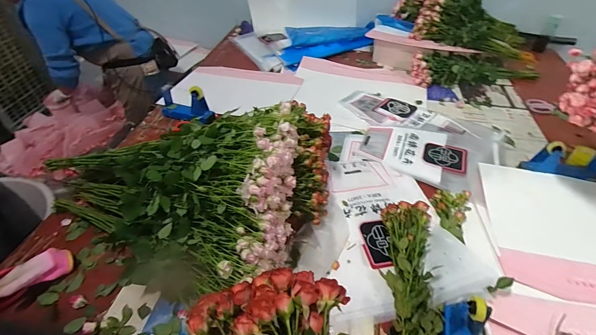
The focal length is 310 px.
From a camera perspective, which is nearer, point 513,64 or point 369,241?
point 369,241

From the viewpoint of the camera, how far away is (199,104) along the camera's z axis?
117.0 centimetres

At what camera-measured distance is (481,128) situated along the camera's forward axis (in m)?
1.171

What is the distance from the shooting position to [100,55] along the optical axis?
144.0 cm

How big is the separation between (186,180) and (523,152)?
110.6 centimetres

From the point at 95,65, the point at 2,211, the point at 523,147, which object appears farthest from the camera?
the point at 95,65

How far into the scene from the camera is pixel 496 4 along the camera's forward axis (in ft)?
6.199

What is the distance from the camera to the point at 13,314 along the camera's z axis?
669mm

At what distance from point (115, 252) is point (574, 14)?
2.463m

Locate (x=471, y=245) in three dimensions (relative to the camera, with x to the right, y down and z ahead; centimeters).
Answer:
(43.5, 19.6, 77.9)

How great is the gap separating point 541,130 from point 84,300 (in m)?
1.547

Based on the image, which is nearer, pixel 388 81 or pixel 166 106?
pixel 166 106

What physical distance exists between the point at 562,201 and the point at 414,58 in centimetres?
81.8

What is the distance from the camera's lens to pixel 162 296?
2.249 ft

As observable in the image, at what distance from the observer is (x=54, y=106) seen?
1503mm

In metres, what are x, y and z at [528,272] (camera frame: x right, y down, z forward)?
(0.536, 0.244, 0.721)

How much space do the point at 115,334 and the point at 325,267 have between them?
0.463m

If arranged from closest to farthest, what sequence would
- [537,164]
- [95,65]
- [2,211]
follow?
1. [2,211]
2. [537,164]
3. [95,65]

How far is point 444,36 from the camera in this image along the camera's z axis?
1457 mm

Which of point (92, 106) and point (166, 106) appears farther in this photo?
point (92, 106)

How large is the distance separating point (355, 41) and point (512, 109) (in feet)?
2.984

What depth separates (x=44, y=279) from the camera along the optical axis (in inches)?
27.09

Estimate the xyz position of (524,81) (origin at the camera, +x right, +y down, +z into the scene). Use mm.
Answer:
(1143, -437, 1567)
